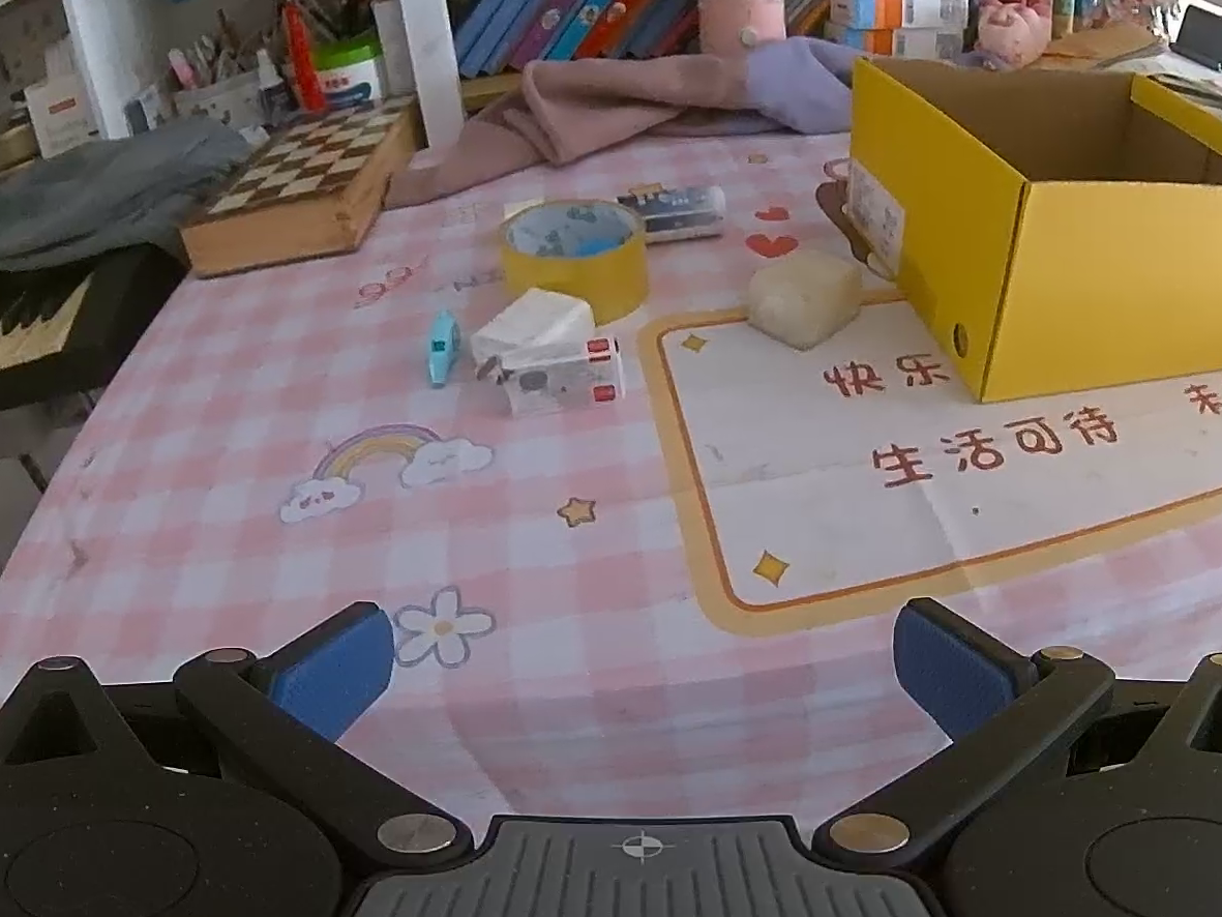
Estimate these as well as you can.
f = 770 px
From the camera's view, the space between the small dark pack located at (683, 212) and the light blue clip lies on which side of the small dark pack located at (683, 212), left or right? left
Would shifting the pale soap-like block located at (805, 297) to the right, in the camera's view, reduce its clearance from the light blue clip? no
Which image half, left or right, should the arm drop a lid in so it is on the other side from the part of the keyboard located at (24, 326)? right
